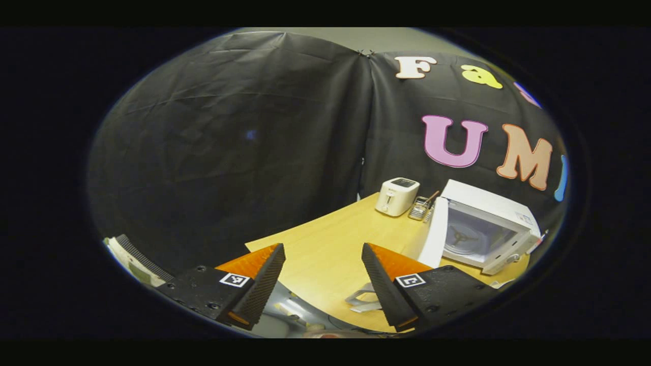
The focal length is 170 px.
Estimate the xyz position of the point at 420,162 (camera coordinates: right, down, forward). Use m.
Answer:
(0.479, -0.133, 0.706)

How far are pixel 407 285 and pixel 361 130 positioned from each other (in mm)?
869

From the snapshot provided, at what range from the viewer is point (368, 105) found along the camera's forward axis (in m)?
0.774

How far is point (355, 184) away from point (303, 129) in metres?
0.539

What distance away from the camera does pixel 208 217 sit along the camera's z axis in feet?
1.617

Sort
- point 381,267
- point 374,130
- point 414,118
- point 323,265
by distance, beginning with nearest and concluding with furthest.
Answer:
point 381,267 → point 323,265 → point 414,118 → point 374,130

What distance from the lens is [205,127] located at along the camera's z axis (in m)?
0.395

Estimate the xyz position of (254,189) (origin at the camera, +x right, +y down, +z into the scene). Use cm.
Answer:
(-27.7, 1.6, 59.4)

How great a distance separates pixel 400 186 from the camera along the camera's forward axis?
2.017ft

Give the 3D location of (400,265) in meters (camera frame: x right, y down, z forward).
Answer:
(0.055, 0.066, 0.097)

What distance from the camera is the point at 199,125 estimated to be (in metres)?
0.375

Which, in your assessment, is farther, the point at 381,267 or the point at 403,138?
the point at 403,138

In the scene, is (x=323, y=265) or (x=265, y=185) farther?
(x=265, y=185)

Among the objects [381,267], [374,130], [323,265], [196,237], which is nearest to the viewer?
[381,267]

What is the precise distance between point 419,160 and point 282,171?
2.164 ft

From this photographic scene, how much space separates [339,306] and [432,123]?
2.804ft

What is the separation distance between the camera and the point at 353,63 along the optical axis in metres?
0.635

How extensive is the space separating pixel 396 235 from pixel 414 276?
20.35 inches

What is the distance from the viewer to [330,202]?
3.080 feet

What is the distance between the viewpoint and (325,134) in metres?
0.685

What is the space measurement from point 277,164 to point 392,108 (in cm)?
68.2

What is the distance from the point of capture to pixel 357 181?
1.006 m
